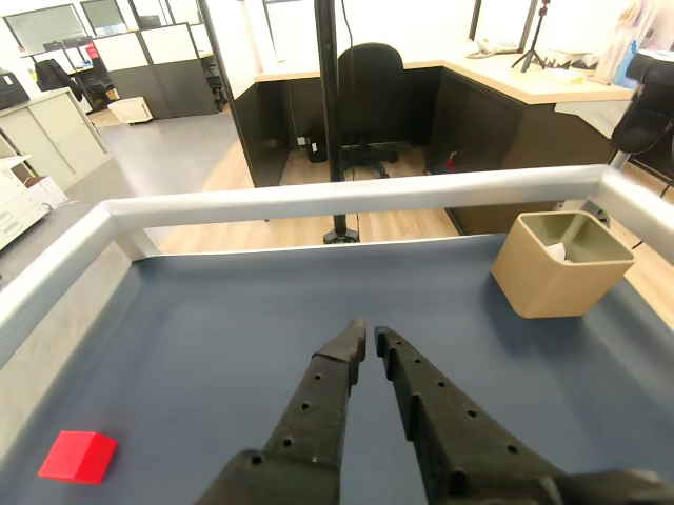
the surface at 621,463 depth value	8.2 inches
